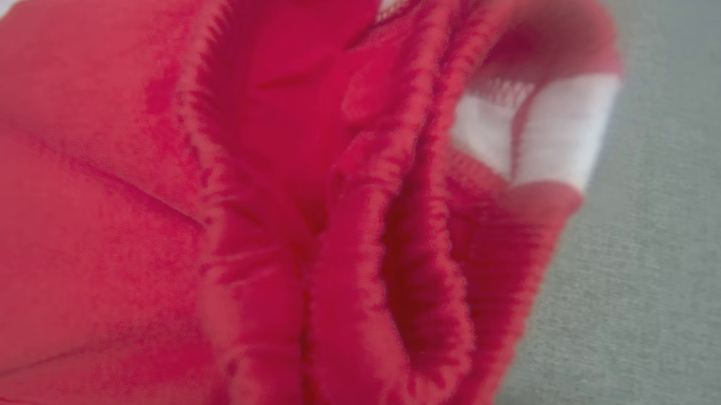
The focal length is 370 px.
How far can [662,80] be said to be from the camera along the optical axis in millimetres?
155

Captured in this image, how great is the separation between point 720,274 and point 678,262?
1.7 centimetres

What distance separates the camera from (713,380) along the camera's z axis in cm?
11.8

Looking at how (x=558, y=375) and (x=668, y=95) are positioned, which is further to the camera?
(x=668, y=95)

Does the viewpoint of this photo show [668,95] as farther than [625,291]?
Yes

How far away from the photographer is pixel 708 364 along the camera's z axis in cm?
11.9

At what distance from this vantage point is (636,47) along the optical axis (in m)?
0.160

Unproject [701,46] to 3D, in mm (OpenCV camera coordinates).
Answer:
(153, -70, 165)

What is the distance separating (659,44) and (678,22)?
0.021 m

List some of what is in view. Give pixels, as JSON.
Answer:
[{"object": "bunched elastic waistband", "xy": [383, 295]}]

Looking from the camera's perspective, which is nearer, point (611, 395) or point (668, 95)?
point (611, 395)

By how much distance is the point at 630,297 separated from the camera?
0.123m

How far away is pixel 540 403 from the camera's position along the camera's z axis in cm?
11.0

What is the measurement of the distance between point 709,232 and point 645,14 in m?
0.102

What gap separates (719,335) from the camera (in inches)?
4.82

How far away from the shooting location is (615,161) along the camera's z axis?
139 millimetres

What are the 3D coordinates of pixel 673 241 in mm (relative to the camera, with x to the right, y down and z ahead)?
(109, 14, 131)
